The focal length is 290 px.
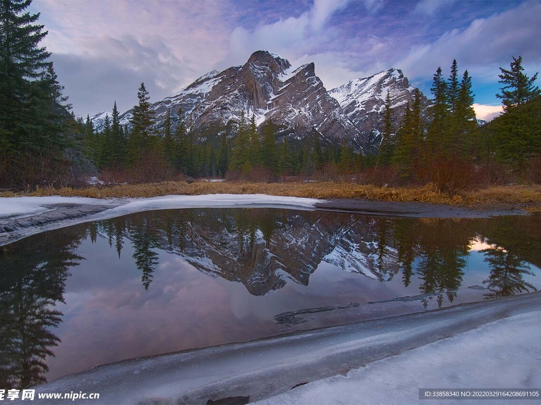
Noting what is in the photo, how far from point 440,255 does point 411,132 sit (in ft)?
88.4

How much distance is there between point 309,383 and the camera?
2339mm

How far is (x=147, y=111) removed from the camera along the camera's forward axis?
39841 millimetres

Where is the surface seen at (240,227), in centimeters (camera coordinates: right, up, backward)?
(-104, -88, -992)

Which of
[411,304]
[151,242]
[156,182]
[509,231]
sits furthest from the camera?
[156,182]

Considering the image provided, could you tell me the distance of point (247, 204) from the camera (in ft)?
54.6

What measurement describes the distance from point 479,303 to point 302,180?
35.2m

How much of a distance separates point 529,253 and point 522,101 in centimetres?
3083

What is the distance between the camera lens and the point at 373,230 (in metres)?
9.92

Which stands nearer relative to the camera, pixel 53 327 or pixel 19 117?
pixel 53 327

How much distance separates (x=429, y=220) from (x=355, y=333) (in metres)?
10.1

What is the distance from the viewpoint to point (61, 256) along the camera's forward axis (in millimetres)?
6333

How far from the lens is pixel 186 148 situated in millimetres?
49132

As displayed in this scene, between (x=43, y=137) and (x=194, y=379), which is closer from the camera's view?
(x=194, y=379)

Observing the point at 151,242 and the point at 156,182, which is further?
the point at 156,182

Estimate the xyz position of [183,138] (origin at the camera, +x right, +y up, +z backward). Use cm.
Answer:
(-1507, 1102, -4940)

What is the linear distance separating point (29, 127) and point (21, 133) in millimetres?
1245

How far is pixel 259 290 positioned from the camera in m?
4.82

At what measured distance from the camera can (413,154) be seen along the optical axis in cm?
2944

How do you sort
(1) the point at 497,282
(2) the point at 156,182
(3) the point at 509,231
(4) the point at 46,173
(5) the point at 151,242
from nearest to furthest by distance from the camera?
(1) the point at 497,282 < (5) the point at 151,242 < (3) the point at 509,231 < (4) the point at 46,173 < (2) the point at 156,182

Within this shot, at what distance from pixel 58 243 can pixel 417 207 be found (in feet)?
49.3

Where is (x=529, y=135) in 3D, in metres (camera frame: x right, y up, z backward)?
(23.43, 6.09, -26.40)

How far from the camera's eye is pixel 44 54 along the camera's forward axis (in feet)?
61.6
